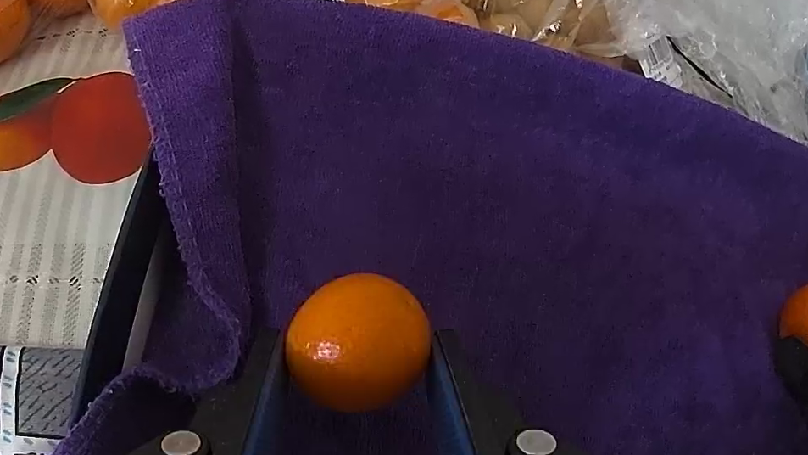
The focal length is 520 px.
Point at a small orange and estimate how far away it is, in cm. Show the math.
Pixel: (357, 344)
Opposite edges: (307, 394), (409, 292)
Size in pixels = √((409 − 307)² + (394 − 292)²) = 144 px
Physical size ≈ 3.1 cm
Depth = focal length × physical size ÷ size in pixels = 520 × 3.1 ÷ 144 = 11.2 cm
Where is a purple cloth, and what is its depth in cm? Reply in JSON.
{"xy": [611, 240], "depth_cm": 17.7}
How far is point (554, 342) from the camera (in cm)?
15.1
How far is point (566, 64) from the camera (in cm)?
17.8
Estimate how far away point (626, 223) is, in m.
0.18
